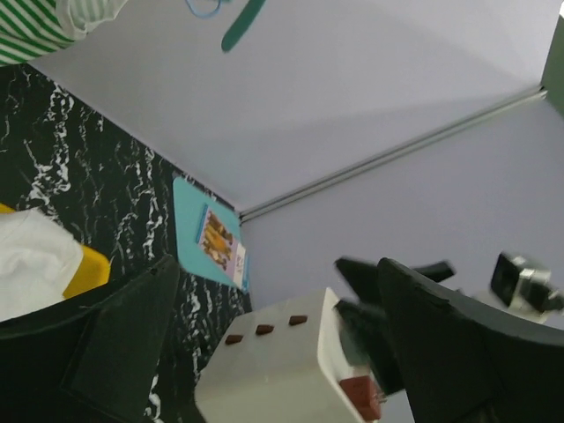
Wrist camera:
In this image, the depth of the surface at 218,299 is roughly 83 centimeters.
The surface at 325,155 sits 100 centimeters from the camera.
The actual distance between the surface at 456,203 and the surface at 491,118 is close to 27 centimeters.
Depth-wise, of the surface at 458,322 and the surface at 456,203, the nearer is the surface at 458,322.
The surface at 491,118 is at a depth of 97 centimeters.
The surface at 144,380 and the surface at 536,335 differ in depth, and the closer of them is the surface at 536,335.
